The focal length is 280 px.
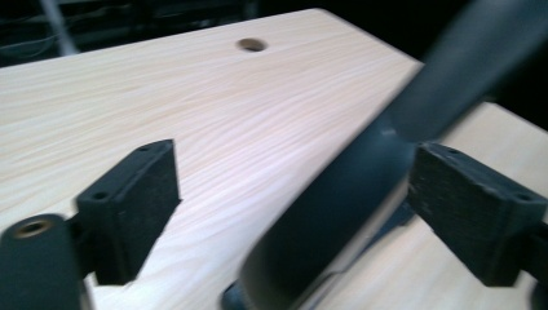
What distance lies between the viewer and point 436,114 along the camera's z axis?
0.13m

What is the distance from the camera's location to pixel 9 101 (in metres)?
0.32

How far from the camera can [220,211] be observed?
0.850 ft

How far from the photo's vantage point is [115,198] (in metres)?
0.07

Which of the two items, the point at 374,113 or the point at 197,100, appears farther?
the point at 374,113

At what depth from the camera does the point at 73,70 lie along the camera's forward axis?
37.1cm

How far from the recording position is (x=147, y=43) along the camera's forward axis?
0.44 m

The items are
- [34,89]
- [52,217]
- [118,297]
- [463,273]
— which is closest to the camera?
[52,217]

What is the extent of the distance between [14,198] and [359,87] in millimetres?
433

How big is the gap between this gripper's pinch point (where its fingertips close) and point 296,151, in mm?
213

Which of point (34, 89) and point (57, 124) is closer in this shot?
point (57, 124)

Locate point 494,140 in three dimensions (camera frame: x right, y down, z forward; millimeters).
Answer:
(307, -21, 388)

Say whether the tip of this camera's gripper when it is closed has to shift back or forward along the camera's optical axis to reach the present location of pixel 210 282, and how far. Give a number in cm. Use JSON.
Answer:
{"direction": "forward", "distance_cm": 10.5}

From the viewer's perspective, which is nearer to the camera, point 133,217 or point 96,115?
point 133,217

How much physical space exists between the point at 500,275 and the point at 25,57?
6.137ft

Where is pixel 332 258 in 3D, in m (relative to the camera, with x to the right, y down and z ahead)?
(0.027, 0.048, 0.130)

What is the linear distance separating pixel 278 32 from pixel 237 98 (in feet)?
0.74

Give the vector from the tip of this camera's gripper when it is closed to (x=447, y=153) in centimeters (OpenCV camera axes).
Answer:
(4.3, -0.3, -2.6)

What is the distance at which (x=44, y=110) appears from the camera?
315mm

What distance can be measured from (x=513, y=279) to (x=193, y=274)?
20.5 centimetres

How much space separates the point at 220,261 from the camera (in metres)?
0.23

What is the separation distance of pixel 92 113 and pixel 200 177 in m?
0.16

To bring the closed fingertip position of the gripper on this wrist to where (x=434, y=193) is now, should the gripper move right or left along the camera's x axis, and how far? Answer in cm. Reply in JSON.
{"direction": "right", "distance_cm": 3.9}

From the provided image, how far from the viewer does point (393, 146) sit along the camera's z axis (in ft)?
0.43

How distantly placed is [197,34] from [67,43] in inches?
51.20

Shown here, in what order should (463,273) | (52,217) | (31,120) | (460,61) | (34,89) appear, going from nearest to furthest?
(52,217)
(460,61)
(463,273)
(31,120)
(34,89)

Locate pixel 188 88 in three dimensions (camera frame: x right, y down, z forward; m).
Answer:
(-0.116, -0.090, 0.377)
